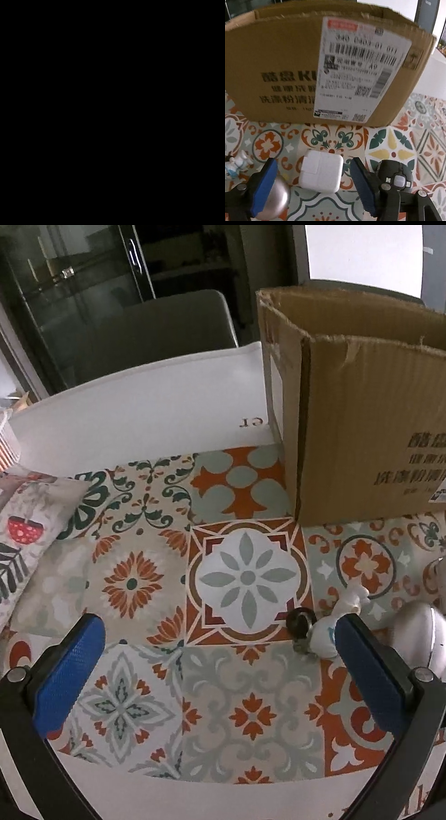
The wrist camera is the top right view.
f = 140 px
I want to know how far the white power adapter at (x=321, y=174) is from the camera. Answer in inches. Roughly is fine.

5 in.

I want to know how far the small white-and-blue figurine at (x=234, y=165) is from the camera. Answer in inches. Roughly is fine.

5 in.

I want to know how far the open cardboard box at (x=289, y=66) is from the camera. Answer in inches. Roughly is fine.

4 in.

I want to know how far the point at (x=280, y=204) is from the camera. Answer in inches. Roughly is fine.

4 in.

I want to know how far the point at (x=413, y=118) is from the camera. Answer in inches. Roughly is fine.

9 in.

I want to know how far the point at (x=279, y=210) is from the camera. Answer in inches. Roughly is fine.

4 in.

